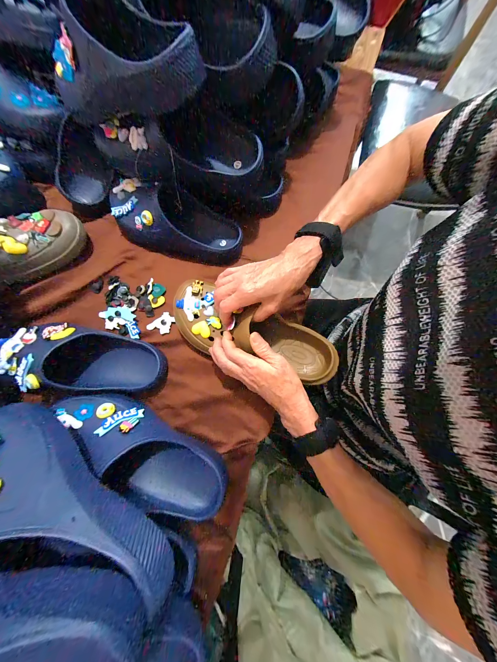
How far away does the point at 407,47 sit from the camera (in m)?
0.820

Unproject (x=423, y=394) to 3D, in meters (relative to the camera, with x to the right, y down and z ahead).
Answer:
(0.145, 0.053, 0.174)

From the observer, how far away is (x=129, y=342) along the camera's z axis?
357mm

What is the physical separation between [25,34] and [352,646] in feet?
5.349

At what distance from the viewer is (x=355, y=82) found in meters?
0.545

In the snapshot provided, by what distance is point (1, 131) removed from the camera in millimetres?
415

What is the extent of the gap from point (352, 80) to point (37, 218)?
0.800m

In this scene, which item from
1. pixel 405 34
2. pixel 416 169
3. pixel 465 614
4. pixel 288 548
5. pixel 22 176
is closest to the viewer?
pixel 465 614

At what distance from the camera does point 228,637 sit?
1.495ft

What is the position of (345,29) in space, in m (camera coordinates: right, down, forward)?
(0.182, -0.566, 0.395)

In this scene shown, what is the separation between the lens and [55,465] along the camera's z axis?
0.811 ft

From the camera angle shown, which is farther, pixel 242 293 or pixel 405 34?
pixel 405 34

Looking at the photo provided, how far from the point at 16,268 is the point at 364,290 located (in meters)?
1.231

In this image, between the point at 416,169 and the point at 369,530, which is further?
the point at 416,169

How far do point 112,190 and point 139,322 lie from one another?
260mm

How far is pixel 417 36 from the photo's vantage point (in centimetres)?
81.7

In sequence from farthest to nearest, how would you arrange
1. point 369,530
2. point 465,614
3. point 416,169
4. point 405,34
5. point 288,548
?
point 405,34 → point 288,548 → point 416,169 → point 369,530 → point 465,614

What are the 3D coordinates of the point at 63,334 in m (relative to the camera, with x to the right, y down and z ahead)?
(-0.296, 0.006, 0.336)

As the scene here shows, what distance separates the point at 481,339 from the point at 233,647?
77.1 cm

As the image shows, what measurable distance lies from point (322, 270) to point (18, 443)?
0.446 m

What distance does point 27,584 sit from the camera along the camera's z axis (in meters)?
0.167

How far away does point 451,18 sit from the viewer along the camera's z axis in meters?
0.815

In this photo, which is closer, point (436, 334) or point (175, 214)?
point (436, 334)
